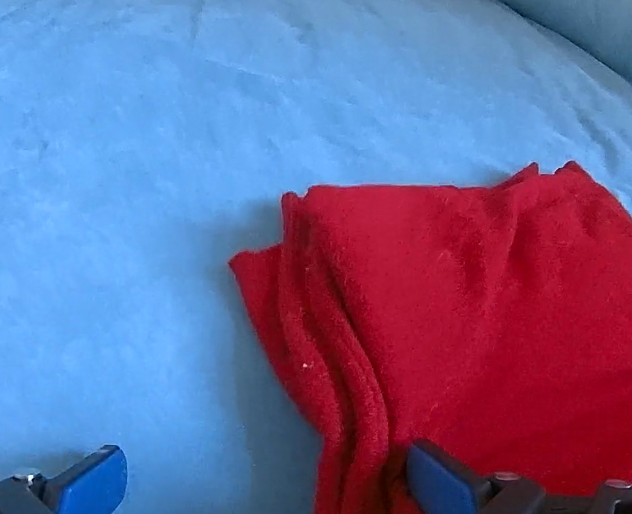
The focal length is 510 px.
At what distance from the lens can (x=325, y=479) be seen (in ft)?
0.443

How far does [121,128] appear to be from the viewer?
285 millimetres

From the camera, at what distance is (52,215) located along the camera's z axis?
216 mm

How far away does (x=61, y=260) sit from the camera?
19.5cm

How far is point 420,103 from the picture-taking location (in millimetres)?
385

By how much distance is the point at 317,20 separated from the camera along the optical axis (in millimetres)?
538

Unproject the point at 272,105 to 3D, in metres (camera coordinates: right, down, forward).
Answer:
(-0.027, -0.104, 0.334)

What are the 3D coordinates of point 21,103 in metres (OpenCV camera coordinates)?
(-0.205, -0.119, 0.307)

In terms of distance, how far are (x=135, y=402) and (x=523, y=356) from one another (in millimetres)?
135

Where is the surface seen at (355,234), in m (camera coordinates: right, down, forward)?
(0.015, -0.009, 0.194)

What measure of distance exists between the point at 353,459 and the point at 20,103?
325 millimetres

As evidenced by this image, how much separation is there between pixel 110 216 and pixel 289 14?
0.425m

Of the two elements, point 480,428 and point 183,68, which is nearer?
point 480,428

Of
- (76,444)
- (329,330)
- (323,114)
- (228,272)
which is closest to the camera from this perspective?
(76,444)

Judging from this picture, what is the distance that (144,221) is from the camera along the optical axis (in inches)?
8.69

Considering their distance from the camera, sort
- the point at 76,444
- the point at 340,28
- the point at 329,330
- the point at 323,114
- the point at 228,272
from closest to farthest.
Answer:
1. the point at 76,444
2. the point at 329,330
3. the point at 228,272
4. the point at 323,114
5. the point at 340,28

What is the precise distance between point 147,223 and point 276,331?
0.286 feet

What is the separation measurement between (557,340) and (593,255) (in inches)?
2.58

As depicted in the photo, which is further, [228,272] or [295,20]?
[295,20]

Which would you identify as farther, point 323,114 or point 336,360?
point 323,114

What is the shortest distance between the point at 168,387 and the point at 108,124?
19.8 cm

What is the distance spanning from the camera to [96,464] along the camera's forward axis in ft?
0.365

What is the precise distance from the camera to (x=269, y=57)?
41.3 centimetres
